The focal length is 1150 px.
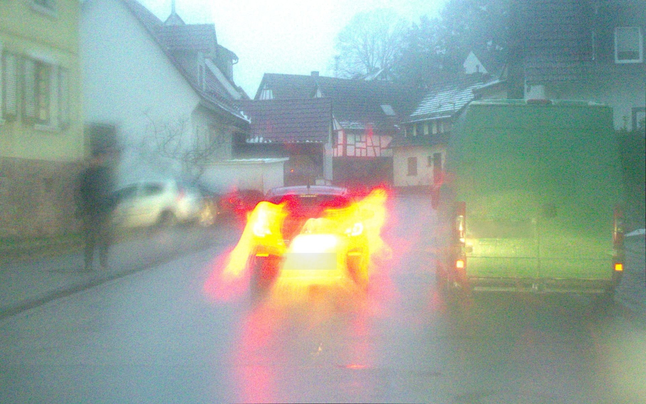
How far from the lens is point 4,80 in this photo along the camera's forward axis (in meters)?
25.4

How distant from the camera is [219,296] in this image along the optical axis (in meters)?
14.8

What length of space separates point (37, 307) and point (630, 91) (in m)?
25.6

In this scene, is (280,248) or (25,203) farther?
(25,203)

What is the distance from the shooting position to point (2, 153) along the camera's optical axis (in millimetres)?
25072

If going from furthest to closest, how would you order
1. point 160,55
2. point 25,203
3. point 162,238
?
point 160,55 → point 162,238 → point 25,203

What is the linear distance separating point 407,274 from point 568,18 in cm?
2600

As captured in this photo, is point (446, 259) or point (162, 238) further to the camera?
point (162, 238)

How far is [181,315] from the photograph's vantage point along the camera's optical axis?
1303 centimetres

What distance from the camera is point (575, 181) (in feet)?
42.2

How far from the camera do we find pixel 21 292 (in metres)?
15.5

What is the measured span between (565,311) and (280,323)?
12.3 feet

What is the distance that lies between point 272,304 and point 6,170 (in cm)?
1233

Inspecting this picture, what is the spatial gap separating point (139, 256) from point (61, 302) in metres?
7.82

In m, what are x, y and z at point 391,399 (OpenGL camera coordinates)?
(0.50, -1.42, -8.21)

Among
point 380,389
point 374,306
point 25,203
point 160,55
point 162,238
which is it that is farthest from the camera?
point 160,55

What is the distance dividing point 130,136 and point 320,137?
558 inches

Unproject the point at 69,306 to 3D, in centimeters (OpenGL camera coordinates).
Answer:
(-305, -131, -1399)

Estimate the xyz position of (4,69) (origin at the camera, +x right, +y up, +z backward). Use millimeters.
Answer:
(-6966, 2811, -25425)

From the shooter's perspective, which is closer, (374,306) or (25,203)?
(374,306)

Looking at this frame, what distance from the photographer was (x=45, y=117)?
27.1m

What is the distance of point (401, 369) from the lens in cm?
950

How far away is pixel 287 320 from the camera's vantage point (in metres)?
14.7
